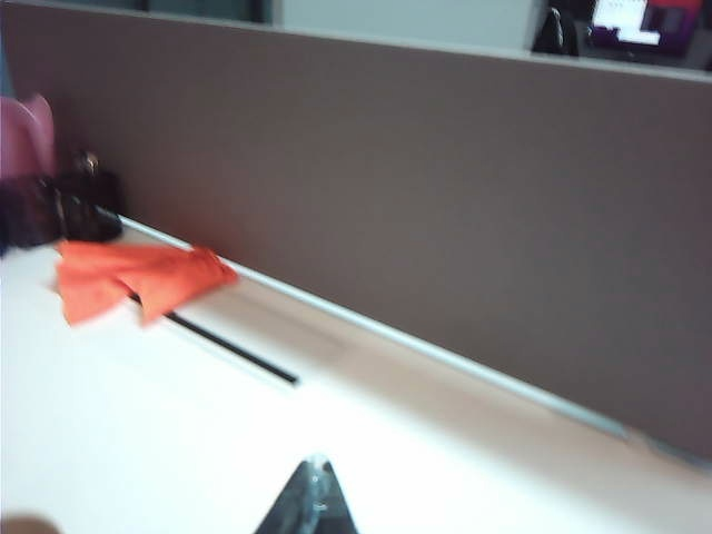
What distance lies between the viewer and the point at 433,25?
1633 mm

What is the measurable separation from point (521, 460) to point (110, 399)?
0.401 m

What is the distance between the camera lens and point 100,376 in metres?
0.536

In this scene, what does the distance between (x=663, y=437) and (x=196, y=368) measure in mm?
470

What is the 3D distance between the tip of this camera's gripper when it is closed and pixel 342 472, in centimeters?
37.9

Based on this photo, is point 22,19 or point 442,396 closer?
point 442,396

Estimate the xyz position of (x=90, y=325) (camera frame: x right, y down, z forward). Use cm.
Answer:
(-32.7, 7.2, 61.2)

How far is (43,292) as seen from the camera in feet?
2.202

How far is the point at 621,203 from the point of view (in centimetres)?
40.4

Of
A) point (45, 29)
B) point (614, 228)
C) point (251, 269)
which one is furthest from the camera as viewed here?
point (45, 29)

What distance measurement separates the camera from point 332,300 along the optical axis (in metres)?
0.645

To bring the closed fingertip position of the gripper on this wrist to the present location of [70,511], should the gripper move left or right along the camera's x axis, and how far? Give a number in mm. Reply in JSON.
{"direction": "left", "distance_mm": 220}

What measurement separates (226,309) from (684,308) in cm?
50.3

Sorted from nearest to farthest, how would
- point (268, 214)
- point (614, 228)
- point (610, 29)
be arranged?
point (614, 228) < point (268, 214) < point (610, 29)

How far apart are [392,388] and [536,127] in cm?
29.8

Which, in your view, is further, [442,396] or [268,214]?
[268,214]

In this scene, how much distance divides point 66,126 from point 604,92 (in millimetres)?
813

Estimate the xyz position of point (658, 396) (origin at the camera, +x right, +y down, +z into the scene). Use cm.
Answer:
(26.4, 11.7, 45.3)

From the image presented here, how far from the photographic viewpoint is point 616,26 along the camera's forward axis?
5.395 ft

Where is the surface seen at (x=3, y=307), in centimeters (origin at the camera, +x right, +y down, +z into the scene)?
(-44.8, 5.3, 63.5)

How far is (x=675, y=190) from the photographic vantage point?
1.244ft

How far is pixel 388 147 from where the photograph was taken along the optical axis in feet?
1.651

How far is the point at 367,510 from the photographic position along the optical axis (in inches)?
16.32

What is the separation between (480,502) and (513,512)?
0.027 meters

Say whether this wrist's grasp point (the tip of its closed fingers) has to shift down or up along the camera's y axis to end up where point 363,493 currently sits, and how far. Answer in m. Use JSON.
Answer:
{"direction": "down", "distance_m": 0.155}

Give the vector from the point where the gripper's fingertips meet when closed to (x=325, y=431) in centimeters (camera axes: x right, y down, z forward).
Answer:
(-2.6, 12.1, 38.9)

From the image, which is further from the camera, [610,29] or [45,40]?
[610,29]
